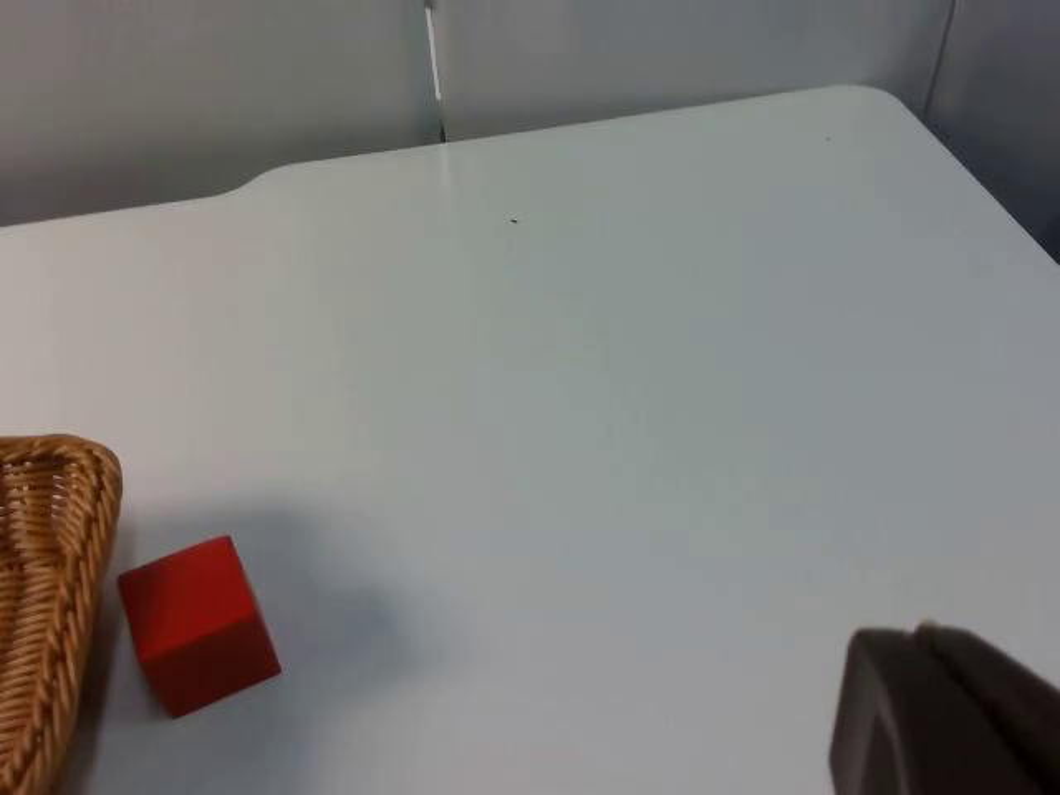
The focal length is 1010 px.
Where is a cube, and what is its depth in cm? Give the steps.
Position in the image: (196, 626)
Endpoints: (167, 557), (224, 698)
Span in pixels = √((224 − 167)² + (698 − 557)²) = 152 px
Actual span ≈ 6.7 cm
Distance = focal length × actual span ÷ span in pixels = 1010 × 6.7 ÷ 152 = 44.5 cm
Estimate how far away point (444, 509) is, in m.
0.522
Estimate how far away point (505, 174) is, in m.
0.751
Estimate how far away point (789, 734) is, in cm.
42.6
